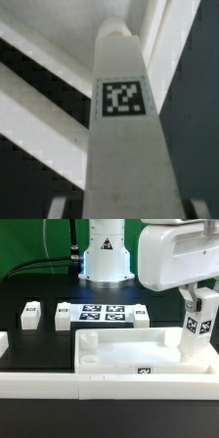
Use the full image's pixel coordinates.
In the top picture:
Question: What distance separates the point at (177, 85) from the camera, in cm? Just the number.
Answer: 19.6

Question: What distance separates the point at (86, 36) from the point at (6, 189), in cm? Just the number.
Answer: 12.2

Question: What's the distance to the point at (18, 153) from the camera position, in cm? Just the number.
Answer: 19.9

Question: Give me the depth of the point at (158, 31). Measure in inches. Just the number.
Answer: 6.2

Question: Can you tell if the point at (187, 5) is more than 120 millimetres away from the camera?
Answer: yes

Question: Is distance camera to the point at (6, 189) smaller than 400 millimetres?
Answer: yes

